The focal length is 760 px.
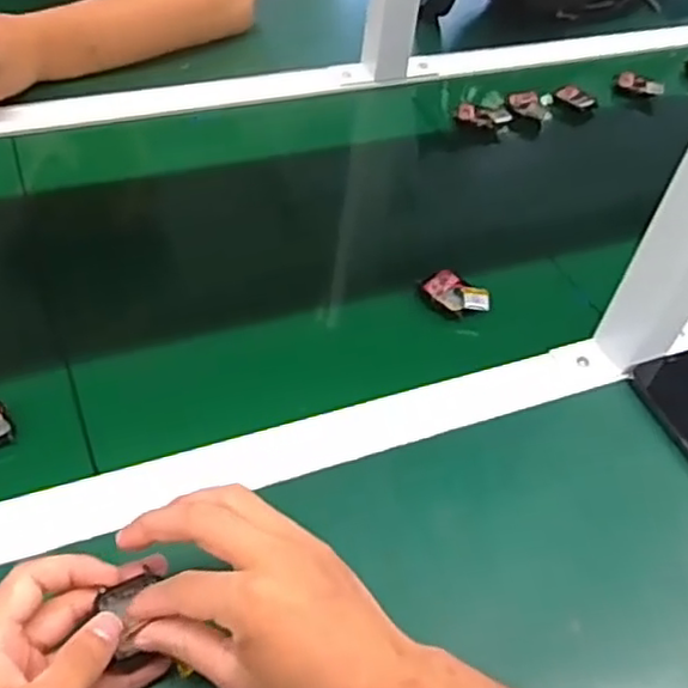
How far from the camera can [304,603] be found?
32.7 centimetres

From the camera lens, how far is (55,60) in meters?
0.734

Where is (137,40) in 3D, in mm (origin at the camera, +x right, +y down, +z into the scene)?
(-207, -302, 771)

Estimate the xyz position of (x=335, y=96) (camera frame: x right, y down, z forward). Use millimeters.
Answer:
(-10, -266, 835)

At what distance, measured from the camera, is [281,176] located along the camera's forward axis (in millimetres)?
909

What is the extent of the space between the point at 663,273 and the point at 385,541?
255 millimetres

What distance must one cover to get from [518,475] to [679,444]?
11.2 centimetres

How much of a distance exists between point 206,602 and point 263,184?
65.4 centimetres

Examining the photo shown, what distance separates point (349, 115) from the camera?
2.766 feet

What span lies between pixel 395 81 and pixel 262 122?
0.151 m

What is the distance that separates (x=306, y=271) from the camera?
94.5 cm

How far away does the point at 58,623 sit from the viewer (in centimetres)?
35.8

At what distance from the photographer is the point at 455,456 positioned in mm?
511

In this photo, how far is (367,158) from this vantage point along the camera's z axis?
90.8 centimetres

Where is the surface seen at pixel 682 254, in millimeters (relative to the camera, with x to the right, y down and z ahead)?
(217, -57, 498)

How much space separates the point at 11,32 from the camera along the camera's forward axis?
691 mm

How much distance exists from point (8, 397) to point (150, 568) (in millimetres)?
188

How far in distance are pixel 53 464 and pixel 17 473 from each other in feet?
0.070
